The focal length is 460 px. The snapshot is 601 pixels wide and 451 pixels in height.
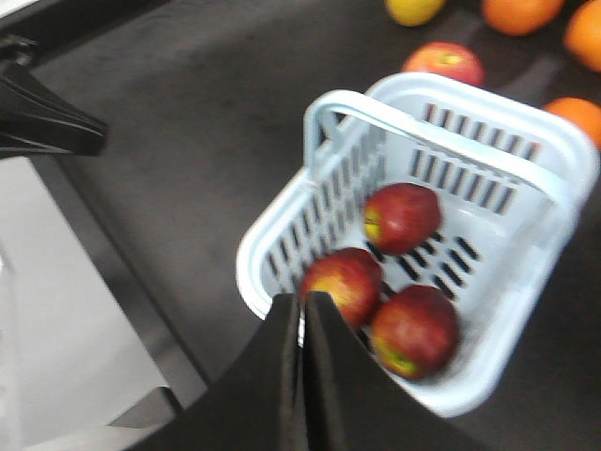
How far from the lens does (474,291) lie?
479mm

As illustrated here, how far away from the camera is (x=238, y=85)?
677mm

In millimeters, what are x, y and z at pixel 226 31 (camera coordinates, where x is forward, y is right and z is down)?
(750, -122, -293)

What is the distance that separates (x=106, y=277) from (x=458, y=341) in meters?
0.346

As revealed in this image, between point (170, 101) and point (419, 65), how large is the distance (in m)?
0.343

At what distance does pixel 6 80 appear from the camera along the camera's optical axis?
286 millimetres

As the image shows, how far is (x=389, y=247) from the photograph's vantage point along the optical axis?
0.458 metres

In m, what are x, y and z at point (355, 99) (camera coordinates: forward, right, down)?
(0.298, 0.033, -0.074)

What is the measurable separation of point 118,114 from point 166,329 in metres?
0.345

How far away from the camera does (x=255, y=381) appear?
0.254ft

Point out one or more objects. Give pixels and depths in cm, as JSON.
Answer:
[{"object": "apples", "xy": [401, 216], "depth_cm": 44.8}]

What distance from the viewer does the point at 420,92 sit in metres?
0.438

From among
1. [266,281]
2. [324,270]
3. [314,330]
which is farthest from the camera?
[324,270]

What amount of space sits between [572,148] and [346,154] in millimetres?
183

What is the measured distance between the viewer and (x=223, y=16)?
2.534 ft

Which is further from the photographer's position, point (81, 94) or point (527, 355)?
point (81, 94)

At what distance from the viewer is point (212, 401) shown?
7.1 centimetres

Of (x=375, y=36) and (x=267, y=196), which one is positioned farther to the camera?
(x=375, y=36)
